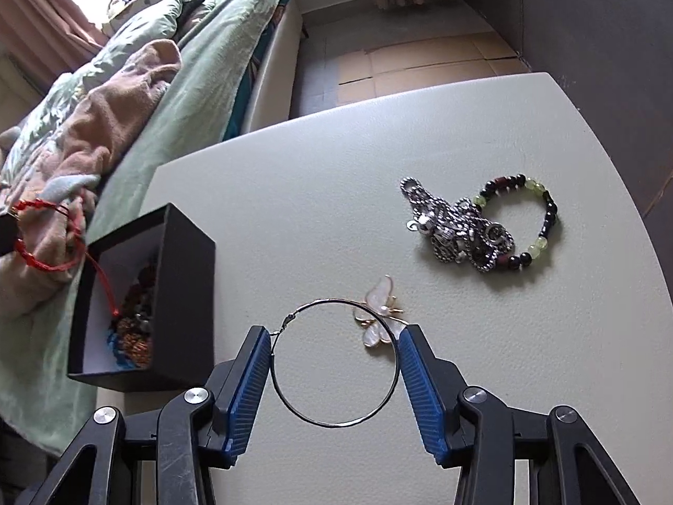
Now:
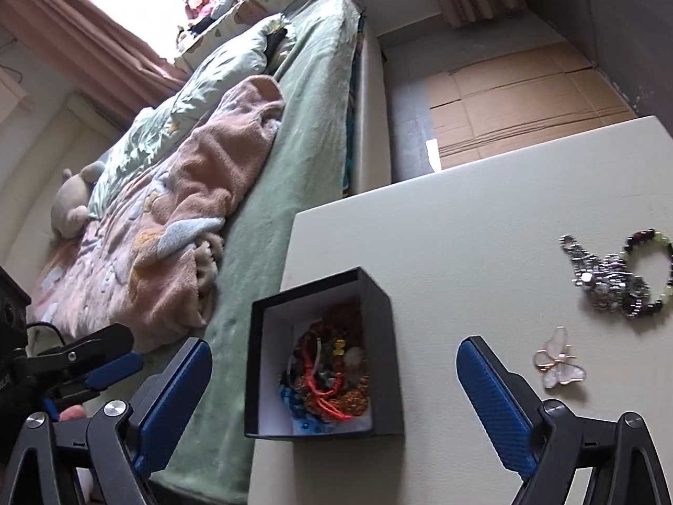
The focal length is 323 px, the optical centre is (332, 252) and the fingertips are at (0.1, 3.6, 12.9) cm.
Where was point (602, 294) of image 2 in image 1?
[444, 240]
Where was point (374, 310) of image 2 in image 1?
[179, 249]
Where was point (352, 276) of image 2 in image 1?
[162, 215]
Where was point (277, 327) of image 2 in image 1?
[113, 273]
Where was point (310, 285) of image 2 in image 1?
[131, 225]
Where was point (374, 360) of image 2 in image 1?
[163, 300]
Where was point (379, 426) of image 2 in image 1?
[161, 365]
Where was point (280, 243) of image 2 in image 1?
[139, 196]
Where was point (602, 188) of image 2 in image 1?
[467, 134]
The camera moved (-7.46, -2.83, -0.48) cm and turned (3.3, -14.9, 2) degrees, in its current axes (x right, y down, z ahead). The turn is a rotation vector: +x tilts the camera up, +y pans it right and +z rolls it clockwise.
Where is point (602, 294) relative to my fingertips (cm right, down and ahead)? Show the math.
Same point in image 1: (444, 240)
Lens distortion: too large to triangulate
Depth ≈ 15.8 cm
Right of the camera ≈ 18.0 cm
Down from the camera ≈ 2.8 cm
Offset = (right, down, depth) − fingertips = (18.0, 2.8, 15.8) − (0.1, 3.6, 12.9) = (17.9, -0.8, 2.9) cm
Would the fingertips close on that exact spot? no
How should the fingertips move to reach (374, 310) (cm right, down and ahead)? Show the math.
Same point in image 1: (179, 249)
Lens distortion: too large to triangulate
Depth ≈ 22.0 cm
Right of the camera = (x − centre x) × depth / focal length = (374 − 332) × 22.0 / 323 = 2.9 cm
Down from the camera = (y − centre y) × depth / focal length = (310 − 252) × 22.0 / 323 = 4.0 cm
Offset = (right, down, depth) − fingertips = (2.9, 4.0, 22.0) − (0.1, 3.6, 12.9) = (2.8, 0.4, 9.1) cm
Would the fingertips close on that exact spot? no
